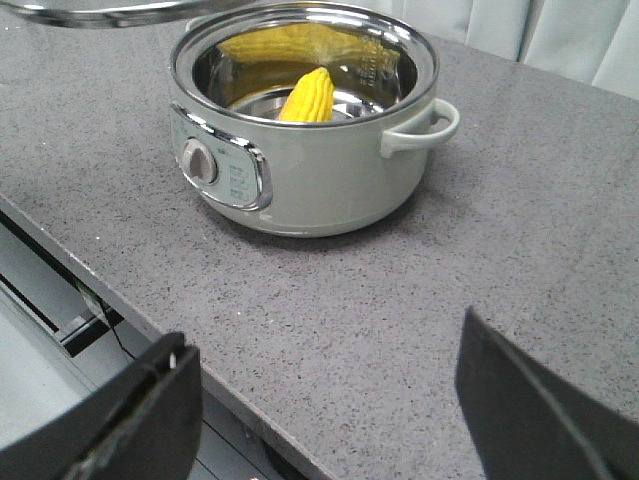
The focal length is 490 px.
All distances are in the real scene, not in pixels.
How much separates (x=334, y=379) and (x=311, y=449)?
0.053m

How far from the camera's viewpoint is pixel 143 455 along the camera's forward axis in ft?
0.280

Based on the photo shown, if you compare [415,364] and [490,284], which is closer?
[415,364]

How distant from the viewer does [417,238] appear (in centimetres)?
46.8

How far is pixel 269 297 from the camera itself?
41.4 cm

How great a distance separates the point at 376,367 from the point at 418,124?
0.193m

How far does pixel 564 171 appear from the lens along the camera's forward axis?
54.6 centimetres

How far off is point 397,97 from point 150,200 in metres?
0.270

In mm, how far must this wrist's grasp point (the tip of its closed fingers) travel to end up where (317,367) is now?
262

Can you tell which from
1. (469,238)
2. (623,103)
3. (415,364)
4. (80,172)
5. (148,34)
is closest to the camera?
(415,364)

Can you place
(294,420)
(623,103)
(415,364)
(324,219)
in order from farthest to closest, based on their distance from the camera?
(623,103) → (324,219) → (415,364) → (294,420)

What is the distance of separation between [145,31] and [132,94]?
0.641 ft

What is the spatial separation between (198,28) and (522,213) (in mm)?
364

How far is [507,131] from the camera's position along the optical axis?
602 mm

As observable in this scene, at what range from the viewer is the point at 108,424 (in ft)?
0.249

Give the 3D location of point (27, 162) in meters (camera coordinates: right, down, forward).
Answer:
(-0.315, -0.072, 0.541)

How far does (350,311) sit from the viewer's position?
40.6cm

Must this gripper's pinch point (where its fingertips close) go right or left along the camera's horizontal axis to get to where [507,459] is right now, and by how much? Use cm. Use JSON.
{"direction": "right", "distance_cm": 3.2}

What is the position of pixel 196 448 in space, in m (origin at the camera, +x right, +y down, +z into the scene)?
(-0.028, 0.050, 0.114)

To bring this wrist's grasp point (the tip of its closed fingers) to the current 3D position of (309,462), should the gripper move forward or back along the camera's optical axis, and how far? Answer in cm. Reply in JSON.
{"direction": "forward", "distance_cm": 20.6}

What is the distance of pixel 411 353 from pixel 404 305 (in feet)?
0.149

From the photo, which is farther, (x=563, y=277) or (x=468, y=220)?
(x=468, y=220)

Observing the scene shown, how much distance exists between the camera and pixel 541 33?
2.277ft

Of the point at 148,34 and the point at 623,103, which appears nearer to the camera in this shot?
the point at 623,103

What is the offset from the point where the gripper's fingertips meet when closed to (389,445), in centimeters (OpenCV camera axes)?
(4.6, 11.2, 21.2)

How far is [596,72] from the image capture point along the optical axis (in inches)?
26.84

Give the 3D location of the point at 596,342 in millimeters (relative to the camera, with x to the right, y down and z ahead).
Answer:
(219, 89, 388)
